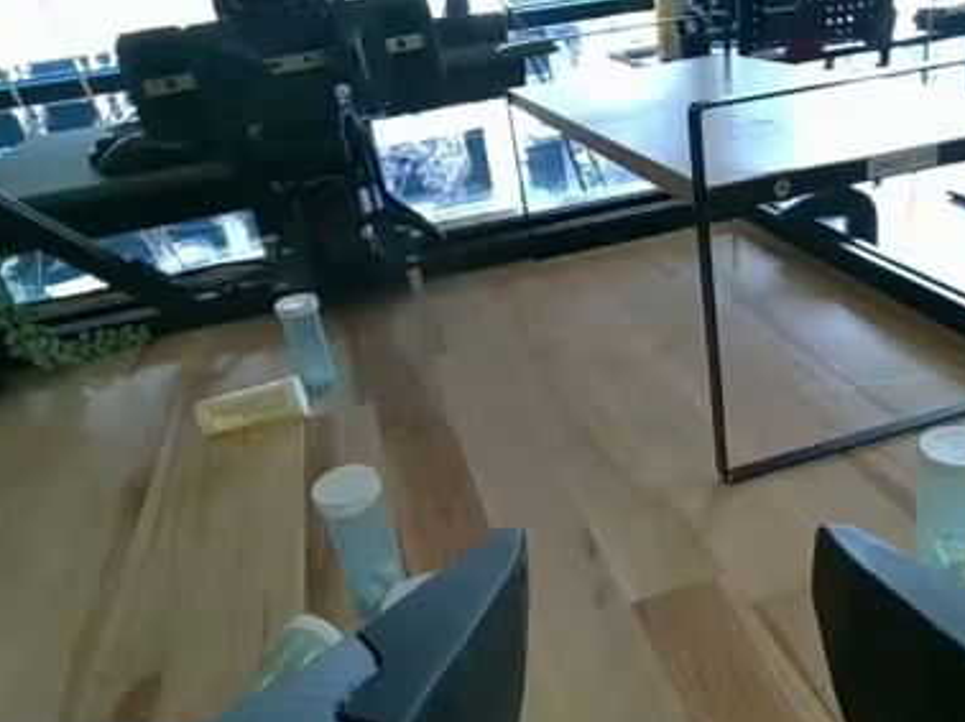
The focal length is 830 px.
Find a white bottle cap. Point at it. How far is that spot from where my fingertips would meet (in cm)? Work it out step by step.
Where the fingertips would meet: at (687, 556), depth ≈ 10.9 cm
White bottle cap: at (348, 488), depth ≈ 33.2 cm
Ahead = object depth - fingertip depth = 33.2 - 10.9 = 22.3 cm
Right of the fingertips ≈ -11.5 cm
Down from the fingertips ≈ 1.1 cm
Straight-line distance = sqrt(ahead^2 + right^2 + down^2) = sqrt(22.3^2 + (-11.5)^2 + 1.1^2) = 25.1 cm
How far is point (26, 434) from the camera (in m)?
0.546
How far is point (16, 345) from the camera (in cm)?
61.7
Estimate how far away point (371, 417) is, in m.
0.515
